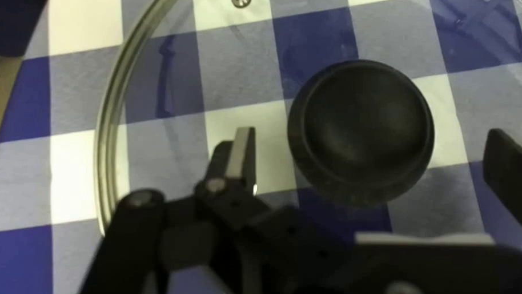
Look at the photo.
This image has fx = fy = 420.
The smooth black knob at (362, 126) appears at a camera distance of 15.1 cm.
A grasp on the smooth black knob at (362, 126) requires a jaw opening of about 5.4 cm.
